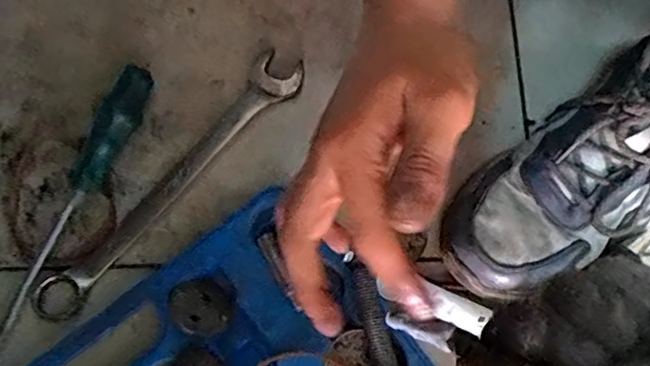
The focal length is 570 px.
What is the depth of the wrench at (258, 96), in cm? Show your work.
Edge pixels: (301, 62), (52, 320)
Real span parallel to the image plane ≈ 26.3 cm
Span in the image = √((301 − 52)² + (320 − 62)²) = 359 px
Depth = focal length × real span / span in the image = 570 × 26.3 / 359 = 41.8 cm
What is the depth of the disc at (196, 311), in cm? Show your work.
Edge pixels: (168, 307), (231, 307)
Real span parallel to the image plane ≈ 4.2 cm
Span in the image = 231 − 168 = 63 px
Depth = focal length × real span / span in the image = 570 × 4.2 / 63 = 38.0 cm
